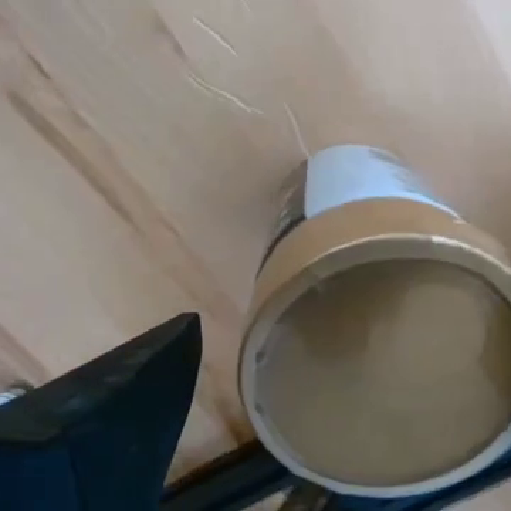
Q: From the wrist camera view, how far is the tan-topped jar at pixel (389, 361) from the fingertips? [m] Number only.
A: 0.02
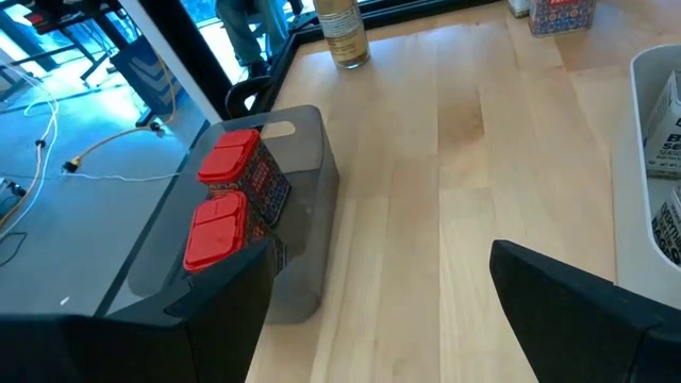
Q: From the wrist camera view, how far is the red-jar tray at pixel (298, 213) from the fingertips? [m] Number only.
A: 0.27
